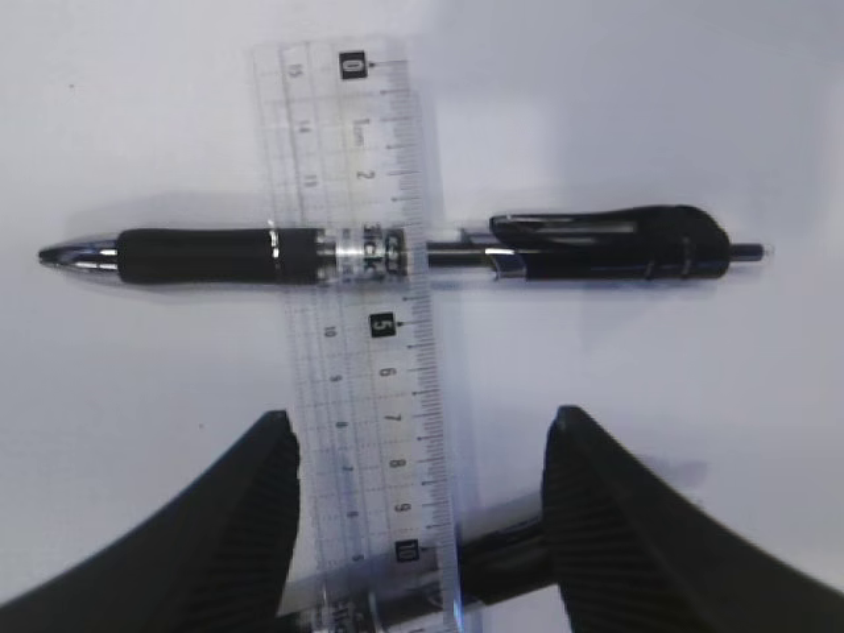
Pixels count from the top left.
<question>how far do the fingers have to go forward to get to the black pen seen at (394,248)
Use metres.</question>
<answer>0.021 m</answer>
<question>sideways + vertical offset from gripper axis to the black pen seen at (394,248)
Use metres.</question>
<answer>Left by 0.004 m; up by 0.028 m</answer>
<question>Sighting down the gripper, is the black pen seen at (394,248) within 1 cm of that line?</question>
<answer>Nope</answer>
